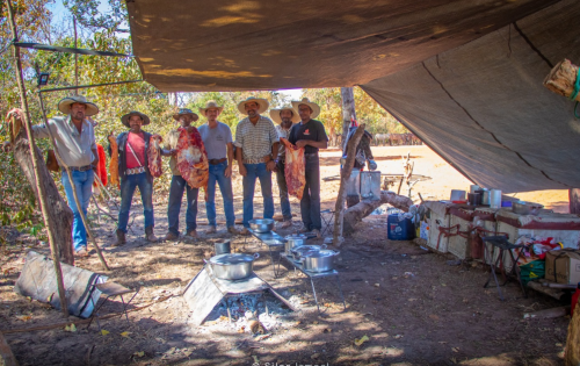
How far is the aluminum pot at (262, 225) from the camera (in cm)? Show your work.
Edges: (249, 224), (273, 224)
Physical size ~ 29.6 cm
Size in pixels = 273 - 249 = 24 px
Focal length ~ 420 px
Depth = focal length * physical size / size in pixels = 420 * 29.6 / 24 = 518.0 cm
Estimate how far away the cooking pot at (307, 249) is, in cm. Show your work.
Edges: (294, 258), (320, 245)
Physical size ~ 26.7 cm
Size in pixels = sqrt((320 - 294)**2 + (258 - 245)**2) = 29 px
Depth = focal length * physical size / size in pixels = 420 * 26.7 / 29 = 386.7 cm
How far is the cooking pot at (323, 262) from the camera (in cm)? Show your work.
Edges: (303, 259), (335, 259)
Physical size ~ 27.9 cm
Size in pixels = 335 - 303 = 32 px
Depth = focal length * physical size / size in pixels = 420 * 27.9 / 32 = 366.2 cm
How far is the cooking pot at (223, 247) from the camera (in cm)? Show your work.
Edges: (214, 247), (231, 247)
Physical size ~ 18.6 cm
Size in pixels = 231 - 214 = 17 px
Depth = focal length * physical size / size in pixels = 420 * 18.6 / 17 = 459.5 cm
